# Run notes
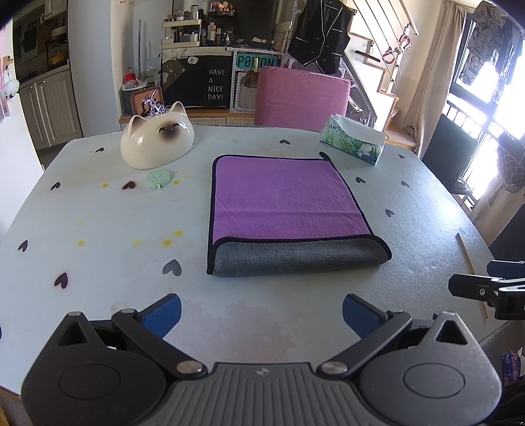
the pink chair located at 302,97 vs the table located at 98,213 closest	the table
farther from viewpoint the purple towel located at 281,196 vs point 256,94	point 256,94
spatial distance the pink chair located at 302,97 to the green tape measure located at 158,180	158.6 cm
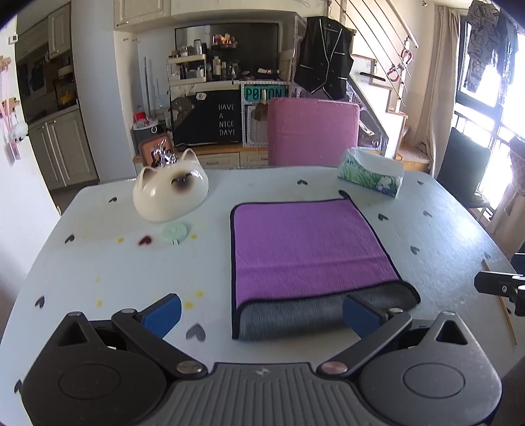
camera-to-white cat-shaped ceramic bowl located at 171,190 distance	44.9 cm
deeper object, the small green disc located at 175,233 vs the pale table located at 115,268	the small green disc
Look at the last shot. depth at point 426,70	181.5 cm
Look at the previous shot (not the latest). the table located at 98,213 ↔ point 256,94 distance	165.1 cm
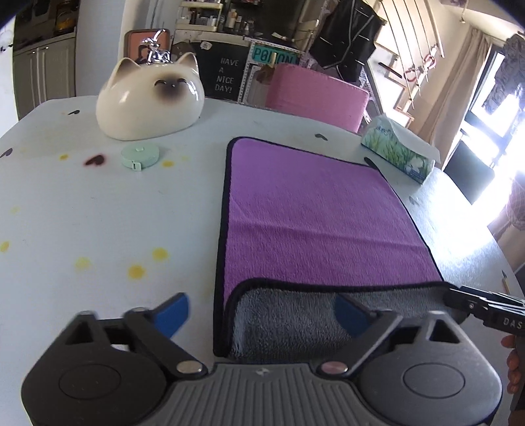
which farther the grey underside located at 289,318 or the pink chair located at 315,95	the pink chair
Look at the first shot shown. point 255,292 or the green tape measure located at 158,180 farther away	the green tape measure located at 158,180
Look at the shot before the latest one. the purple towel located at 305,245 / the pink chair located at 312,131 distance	153.1 cm
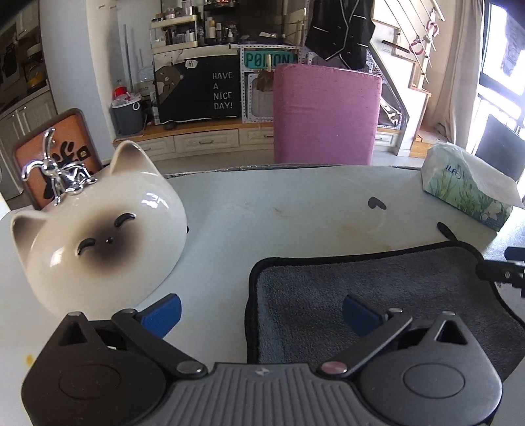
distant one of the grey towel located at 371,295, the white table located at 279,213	the white table
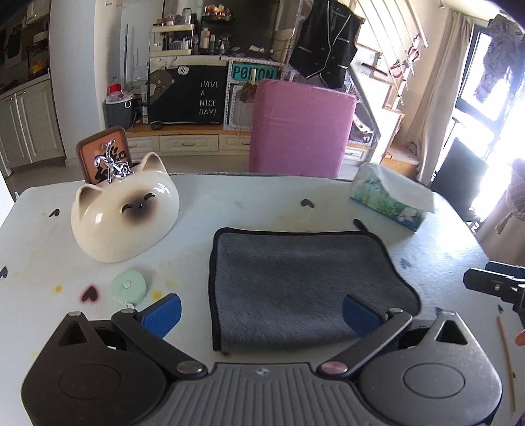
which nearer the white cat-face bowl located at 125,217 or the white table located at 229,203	the white cat-face bowl
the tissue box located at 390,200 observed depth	43.6 cm
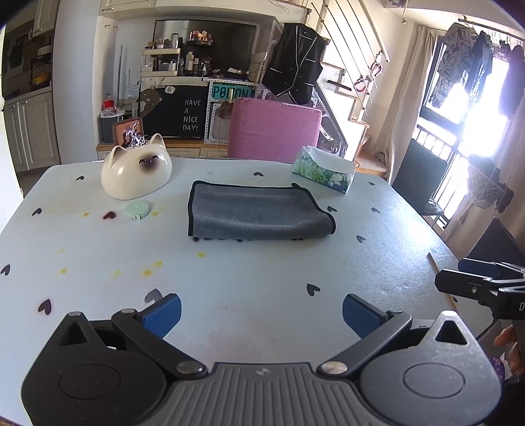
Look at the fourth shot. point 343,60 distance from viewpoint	122.1 cm
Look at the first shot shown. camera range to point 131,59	154.7 cm
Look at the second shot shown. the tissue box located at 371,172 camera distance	55.8 cm
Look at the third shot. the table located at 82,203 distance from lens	20.0 cm
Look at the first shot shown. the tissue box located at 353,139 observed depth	57.6 cm
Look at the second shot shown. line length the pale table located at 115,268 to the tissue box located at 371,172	61.0 cm
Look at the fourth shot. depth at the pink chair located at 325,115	134.4 cm
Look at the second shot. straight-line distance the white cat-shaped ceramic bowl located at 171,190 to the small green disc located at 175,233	8.5 cm
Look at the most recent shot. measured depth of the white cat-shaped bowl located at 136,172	44.6 cm
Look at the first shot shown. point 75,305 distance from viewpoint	26.1 cm
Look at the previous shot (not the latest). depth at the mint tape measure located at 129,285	27.7 cm
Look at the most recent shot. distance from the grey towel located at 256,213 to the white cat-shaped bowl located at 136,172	26.8 cm
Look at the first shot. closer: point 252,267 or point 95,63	point 252,267
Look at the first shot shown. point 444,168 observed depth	130.4 cm
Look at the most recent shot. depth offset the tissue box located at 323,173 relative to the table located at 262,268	24.6 cm
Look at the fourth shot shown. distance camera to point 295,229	26.1 cm
